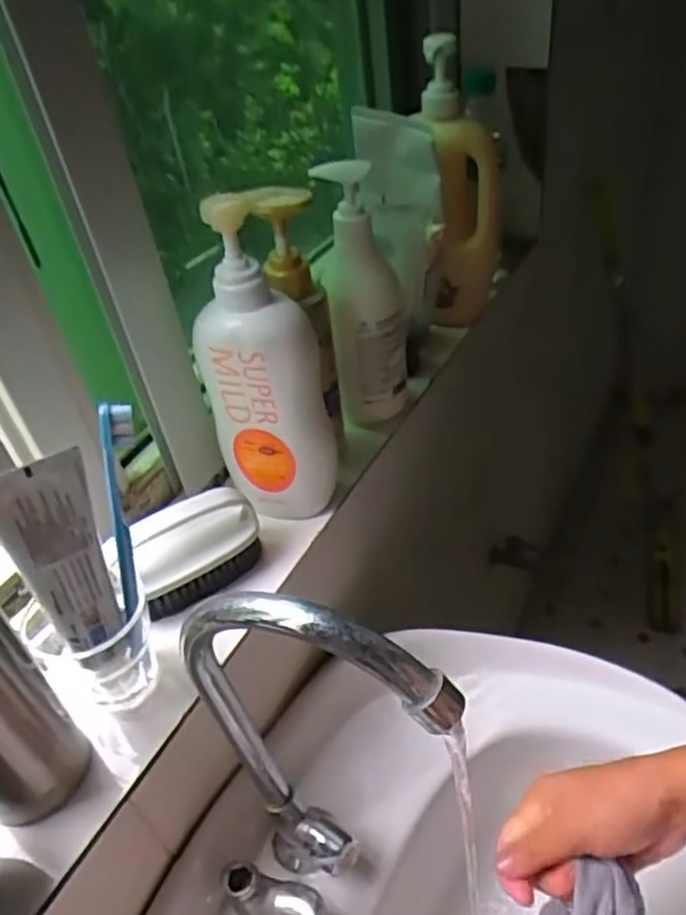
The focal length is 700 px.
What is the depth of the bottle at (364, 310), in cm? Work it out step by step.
Edge pixels: (343, 159), (382, 423)
True size ≈ 22.3 cm
Size in the image = √((382 − 343)² + (423 − 159)²) = 267 px
Depth = focal length × true size ÷ size in the image = 700 × 22.3 ÷ 267 = 58.5 cm
